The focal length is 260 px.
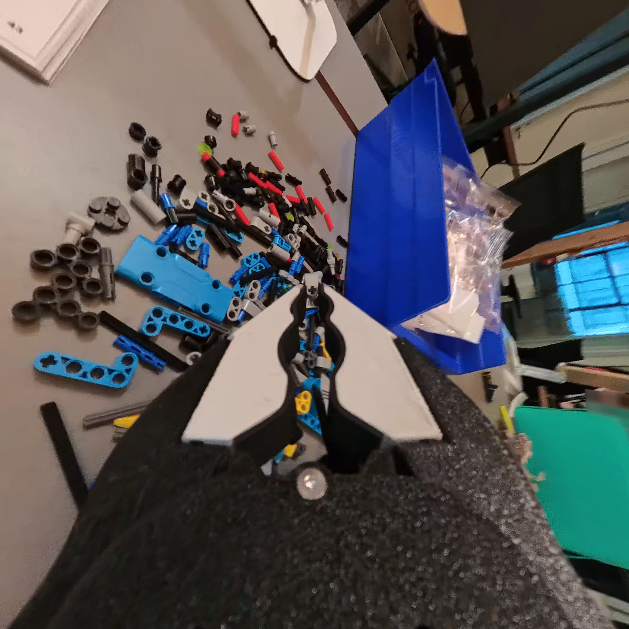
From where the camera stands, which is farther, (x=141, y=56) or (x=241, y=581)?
(x=141, y=56)

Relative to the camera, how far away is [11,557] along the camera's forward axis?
0.297 feet

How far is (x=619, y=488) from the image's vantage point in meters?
0.716

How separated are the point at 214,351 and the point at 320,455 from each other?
0.154 metres

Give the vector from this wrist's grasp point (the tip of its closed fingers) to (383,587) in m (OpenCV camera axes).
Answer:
(0.011, 0.056, -0.113)

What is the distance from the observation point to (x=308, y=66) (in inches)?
10.76

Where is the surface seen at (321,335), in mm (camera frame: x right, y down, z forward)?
(6, 18, 219)

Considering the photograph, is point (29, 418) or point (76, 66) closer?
point (29, 418)

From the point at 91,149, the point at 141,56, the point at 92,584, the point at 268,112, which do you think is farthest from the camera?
the point at 268,112

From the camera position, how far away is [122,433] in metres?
0.115

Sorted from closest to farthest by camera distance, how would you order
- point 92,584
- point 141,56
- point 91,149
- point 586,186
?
point 92,584 → point 91,149 → point 141,56 → point 586,186

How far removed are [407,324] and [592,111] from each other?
4835mm

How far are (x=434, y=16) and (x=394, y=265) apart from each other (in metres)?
0.188

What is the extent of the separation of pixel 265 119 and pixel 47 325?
213 millimetres

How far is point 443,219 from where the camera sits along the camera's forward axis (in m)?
0.201

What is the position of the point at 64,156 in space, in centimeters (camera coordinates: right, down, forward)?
(-11.2, -7.1, 11.8)

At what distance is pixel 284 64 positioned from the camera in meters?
0.251

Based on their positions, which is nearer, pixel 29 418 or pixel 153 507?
pixel 153 507

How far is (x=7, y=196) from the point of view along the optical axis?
0.339ft

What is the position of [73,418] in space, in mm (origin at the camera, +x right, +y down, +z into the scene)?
(-98, 42, 107)

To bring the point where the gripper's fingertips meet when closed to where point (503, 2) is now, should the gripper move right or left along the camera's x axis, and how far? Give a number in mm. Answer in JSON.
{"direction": "right", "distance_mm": 140}

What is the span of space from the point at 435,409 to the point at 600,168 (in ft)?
18.630

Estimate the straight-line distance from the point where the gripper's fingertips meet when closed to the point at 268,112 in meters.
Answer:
0.175

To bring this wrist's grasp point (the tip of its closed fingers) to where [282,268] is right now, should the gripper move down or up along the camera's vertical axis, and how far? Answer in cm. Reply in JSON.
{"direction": "up", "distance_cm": 2.0}

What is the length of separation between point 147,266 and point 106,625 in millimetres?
126

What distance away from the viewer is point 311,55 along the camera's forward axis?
0.280m

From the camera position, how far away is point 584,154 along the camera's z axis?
3.443 meters
